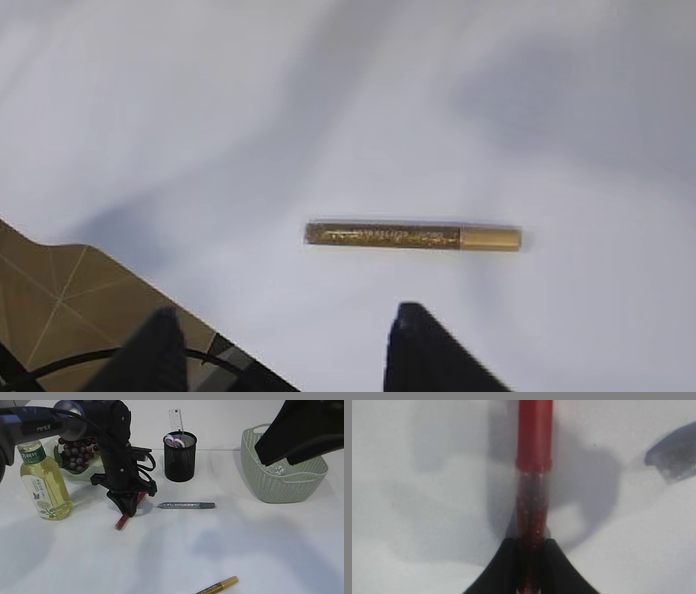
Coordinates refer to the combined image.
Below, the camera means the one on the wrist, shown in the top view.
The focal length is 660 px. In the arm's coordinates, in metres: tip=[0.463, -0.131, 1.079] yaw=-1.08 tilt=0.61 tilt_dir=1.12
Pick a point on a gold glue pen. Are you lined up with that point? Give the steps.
Gold glue pen: at (414, 235)
Going straight down, the gripper lands at: (456, 250)
Offset right in the image ≈ -0.025 m
Offset up in the image ≈ 0.009 m
Image right, in the arm's axes = (cos(yaw), sin(yaw)) = (cos(-1.08), sin(-1.08)) = (0.471, -0.882)
Image up, in the arm's axes = (-sin(yaw), cos(yaw)) = (0.882, 0.471)
Move = offset right · image right + offset up · image up = -0.025 · (0.471, -0.882) + 0.009 · (0.882, 0.471) = (-0.004, 0.026) m
Target = tip + move = (0.463, -0.131) + (-0.004, 0.026) = (0.459, -0.105) m
Distance to move = √((-0.004)² + 0.026²) = 0.026 m
Lined up (within 0.02 m)? 0.026 ≥ 0.02, so no
